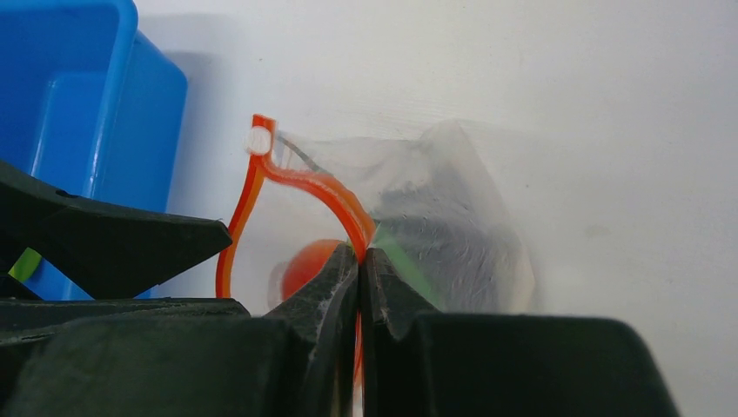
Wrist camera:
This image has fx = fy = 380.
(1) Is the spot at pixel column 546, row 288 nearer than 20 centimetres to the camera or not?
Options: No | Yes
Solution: No
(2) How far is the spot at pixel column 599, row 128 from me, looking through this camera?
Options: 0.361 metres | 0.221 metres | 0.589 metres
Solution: 0.361 metres
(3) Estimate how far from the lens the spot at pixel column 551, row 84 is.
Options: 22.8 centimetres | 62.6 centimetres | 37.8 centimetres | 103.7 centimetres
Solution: 37.8 centimetres
